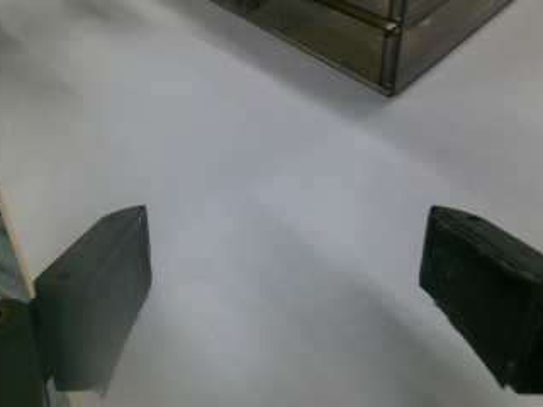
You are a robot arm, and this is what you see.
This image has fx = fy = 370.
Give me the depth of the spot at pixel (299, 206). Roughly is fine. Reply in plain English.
In this image, the depth of the spot at pixel (299, 206) is roughly 6 inches.
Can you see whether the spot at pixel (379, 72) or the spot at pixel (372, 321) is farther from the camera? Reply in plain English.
As for the spot at pixel (379, 72) and the spot at pixel (372, 321), the farther away is the spot at pixel (379, 72).
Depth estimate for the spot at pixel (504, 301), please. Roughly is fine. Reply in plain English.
The spot at pixel (504, 301) appears at a camera distance of 3 inches.
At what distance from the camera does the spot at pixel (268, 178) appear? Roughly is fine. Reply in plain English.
Looking through the camera, the spot at pixel (268, 178) is about 7 inches away.
